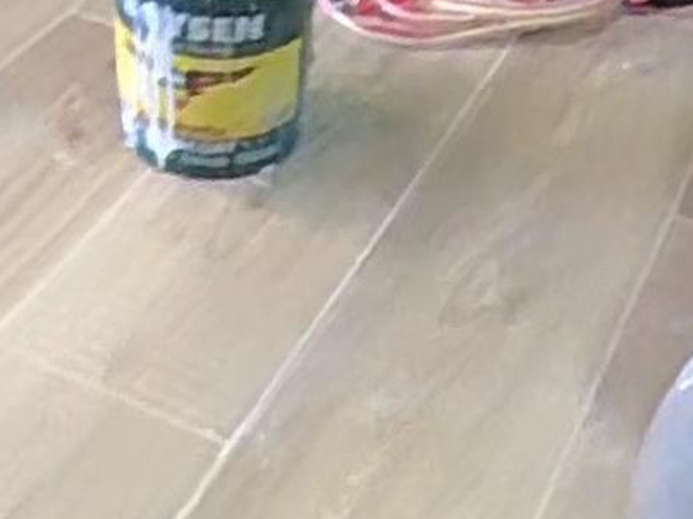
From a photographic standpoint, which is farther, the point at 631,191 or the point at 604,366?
the point at 631,191

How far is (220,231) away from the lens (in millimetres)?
1060

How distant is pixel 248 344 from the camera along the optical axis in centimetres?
98.3

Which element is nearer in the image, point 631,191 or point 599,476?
point 599,476

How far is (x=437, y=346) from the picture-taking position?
0.95m

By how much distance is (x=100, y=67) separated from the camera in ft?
3.88

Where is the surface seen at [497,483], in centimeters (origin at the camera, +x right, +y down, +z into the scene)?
(9.9, 14.8, 86.9)

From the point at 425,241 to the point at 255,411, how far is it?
215mm

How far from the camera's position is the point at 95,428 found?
2.880 feet

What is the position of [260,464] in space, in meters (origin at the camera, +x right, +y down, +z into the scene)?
(-0.057, 0.135, 0.854)

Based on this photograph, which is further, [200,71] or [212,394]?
[200,71]

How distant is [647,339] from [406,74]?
0.37m

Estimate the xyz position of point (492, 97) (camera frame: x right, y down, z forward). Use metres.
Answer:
(0.134, -0.149, 1.188)

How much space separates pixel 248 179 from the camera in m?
1.09

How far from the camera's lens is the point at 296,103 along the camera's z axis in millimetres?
1084

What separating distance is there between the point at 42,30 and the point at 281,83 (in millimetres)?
295

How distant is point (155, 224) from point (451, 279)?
0.808 ft

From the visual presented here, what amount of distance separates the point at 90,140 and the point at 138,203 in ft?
0.33

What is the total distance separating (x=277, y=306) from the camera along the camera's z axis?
1019 mm

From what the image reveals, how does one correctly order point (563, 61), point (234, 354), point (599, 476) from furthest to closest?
point (563, 61), point (234, 354), point (599, 476)

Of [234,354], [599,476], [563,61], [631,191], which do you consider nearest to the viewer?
[599,476]

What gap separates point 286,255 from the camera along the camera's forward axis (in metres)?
1.06

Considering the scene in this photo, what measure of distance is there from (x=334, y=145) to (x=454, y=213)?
5.40 inches
